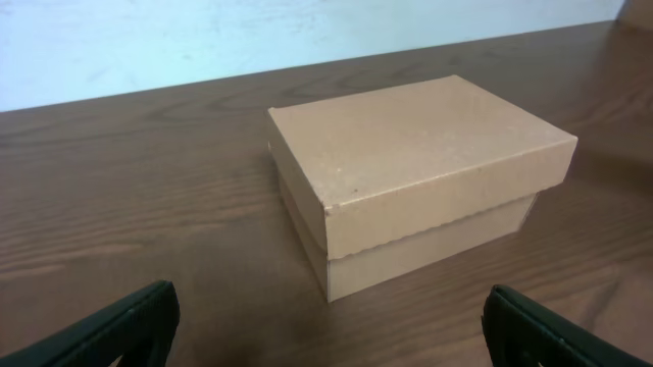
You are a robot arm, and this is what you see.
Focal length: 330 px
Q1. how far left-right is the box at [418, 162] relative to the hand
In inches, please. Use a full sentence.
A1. The lateral offset of the box at [418, 162] from the gripper fingertips is 2.4 inches to the right.

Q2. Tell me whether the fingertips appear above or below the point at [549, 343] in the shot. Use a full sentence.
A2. The fingertips appear above the point at [549, 343] in the shot.

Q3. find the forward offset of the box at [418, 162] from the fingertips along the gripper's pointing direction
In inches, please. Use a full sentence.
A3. The remaining forward travel before the fingers are even with the box at [418, 162] is 5.3 inches.

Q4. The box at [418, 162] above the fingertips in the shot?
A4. Yes.

